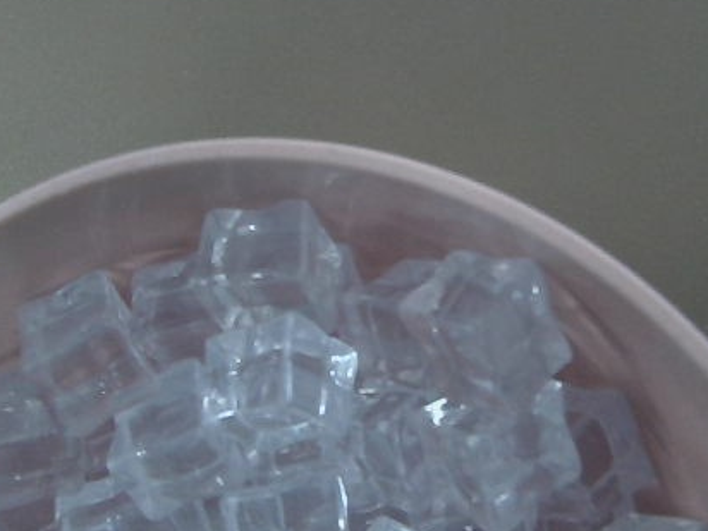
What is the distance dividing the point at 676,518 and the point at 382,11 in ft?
0.51

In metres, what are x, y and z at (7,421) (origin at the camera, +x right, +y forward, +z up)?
(-0.074, 0.176, -0.033)

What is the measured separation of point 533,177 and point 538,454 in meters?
0.09

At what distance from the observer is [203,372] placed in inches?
6.69

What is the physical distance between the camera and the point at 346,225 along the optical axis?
6.42 inches

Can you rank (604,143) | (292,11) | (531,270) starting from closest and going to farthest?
(531,270), (604,143), (292,11)

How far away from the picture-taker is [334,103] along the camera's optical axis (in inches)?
9.18

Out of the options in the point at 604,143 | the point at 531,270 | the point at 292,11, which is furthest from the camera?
the point at 292,11

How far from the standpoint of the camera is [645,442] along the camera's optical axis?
167 millimetres

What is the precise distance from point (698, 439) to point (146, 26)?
7.65 inches

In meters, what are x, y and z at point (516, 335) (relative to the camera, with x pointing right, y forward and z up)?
(0.031, 0.153, -0.014)

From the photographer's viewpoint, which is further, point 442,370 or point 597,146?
point 597,146

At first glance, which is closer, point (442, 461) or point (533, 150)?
point (442, 461)

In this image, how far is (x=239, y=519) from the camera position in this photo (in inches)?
6.61

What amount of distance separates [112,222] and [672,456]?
12.2 cm

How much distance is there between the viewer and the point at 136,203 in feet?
0.50

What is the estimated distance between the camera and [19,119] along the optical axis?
25.9 cm

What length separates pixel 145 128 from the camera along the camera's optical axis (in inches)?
9.75

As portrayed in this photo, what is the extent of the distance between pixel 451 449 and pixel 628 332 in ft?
0.14

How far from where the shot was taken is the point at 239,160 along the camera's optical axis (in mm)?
146

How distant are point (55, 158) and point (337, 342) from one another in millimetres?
137

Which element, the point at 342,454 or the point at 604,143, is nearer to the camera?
the point at 342,454

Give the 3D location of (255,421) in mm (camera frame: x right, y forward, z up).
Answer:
(-20, 167, -32)
